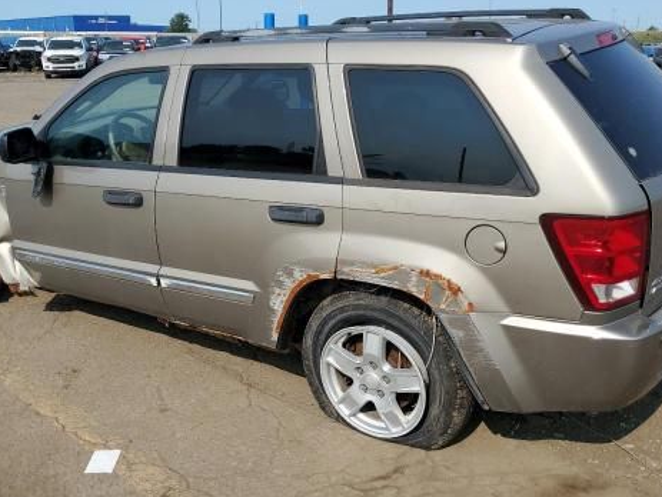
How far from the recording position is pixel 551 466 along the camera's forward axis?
3.22m

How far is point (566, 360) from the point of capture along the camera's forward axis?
2.81 m

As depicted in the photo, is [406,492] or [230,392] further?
[230,392]

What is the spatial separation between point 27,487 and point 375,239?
69.3 inches

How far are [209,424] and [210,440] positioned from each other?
6.0 inches

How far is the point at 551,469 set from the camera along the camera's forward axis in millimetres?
3200

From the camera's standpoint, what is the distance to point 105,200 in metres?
4.03

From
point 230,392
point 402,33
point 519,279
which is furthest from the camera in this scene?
point 230,392

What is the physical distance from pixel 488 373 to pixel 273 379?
4.75 feet

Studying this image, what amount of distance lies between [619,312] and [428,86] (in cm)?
114

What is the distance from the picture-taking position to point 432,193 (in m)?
2.96

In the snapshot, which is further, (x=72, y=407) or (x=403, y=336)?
(x=72, y=407)

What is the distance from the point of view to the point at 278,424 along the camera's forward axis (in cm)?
359

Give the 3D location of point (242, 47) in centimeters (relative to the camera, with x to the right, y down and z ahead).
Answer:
(-43, -97, 362)

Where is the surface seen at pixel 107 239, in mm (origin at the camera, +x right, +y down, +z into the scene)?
(-1216, -51, 4110)

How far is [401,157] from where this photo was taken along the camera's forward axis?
3.08 m

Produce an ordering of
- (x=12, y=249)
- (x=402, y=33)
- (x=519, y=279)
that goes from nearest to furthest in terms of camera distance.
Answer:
1. (x=519, y=279)
2. (x=402, y=33)
3. (x=12, y=249)

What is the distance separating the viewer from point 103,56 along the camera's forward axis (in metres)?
33.8

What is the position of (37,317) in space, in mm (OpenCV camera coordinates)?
(-1936, 458, 4977)

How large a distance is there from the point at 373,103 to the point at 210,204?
0.95 meters

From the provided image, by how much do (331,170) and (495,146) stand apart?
73 cm

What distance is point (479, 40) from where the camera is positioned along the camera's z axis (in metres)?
2.97

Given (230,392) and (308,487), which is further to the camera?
(230,392)
